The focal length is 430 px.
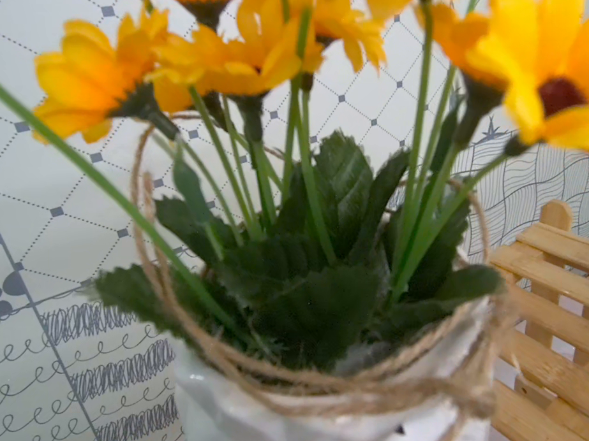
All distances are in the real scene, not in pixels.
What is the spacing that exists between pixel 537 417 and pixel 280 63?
0.155 metres

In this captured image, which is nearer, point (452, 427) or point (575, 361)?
point (452, 427)

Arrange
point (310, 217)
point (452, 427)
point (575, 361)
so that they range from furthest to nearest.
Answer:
point (575, 361) → point (310, 217) → point (452, 427)

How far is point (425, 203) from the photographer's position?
99 mm

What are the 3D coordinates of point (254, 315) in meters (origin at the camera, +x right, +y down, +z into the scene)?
(-0.008, 0.020, 0.099)

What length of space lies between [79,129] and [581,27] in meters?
0.093

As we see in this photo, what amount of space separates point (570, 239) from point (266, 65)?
24.5 centimetres

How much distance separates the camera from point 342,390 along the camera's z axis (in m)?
0.081

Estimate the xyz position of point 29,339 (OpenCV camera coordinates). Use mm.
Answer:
(-189, 82, 338)

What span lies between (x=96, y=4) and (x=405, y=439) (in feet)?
1.017

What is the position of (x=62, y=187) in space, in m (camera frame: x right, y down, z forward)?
(-0.156, -0.020, 0.319)

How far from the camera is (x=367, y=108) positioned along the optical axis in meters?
0.409

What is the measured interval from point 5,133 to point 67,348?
154mm

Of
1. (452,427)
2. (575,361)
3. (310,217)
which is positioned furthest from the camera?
(575,361)

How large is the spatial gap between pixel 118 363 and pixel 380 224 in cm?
32.8

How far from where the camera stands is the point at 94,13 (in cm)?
29.8

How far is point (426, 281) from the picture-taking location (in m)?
0.106

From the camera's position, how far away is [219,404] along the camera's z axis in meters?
0.087

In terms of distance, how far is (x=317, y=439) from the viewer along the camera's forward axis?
0.267 feet

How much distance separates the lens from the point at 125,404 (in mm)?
388

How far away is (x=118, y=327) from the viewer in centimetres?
36.5
